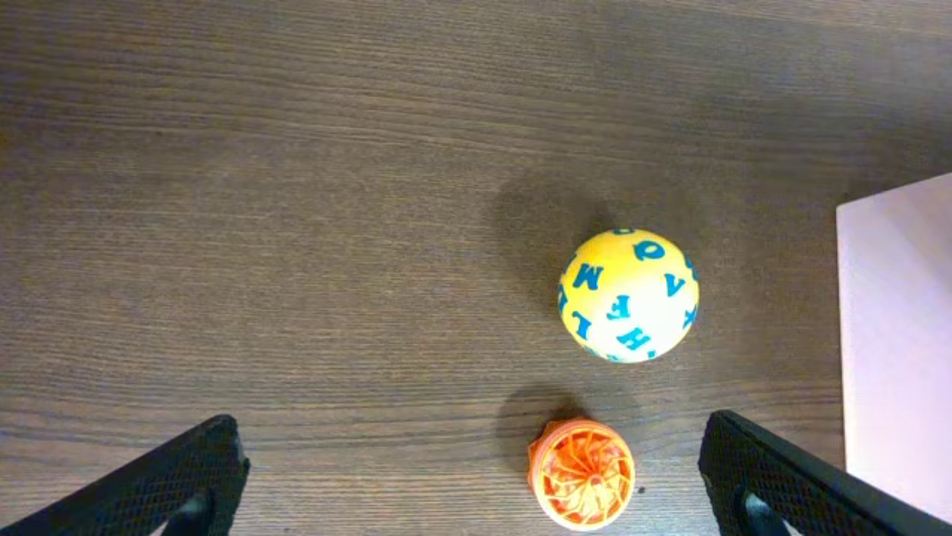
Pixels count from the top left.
[request] Assuming the camera doesn't move, which way should the yellow ball be pushed sideways so it sits in the horizontal centre of the image?
[reply] left
[request] Given a maximum jaw aperture of 100mm, is the yellow ball narrow enough to be grasped between the jaws?
[reply] yes
[request] The yellow ball remains still. In the picture, must the toy travel down or up to get to it?
[reply] up
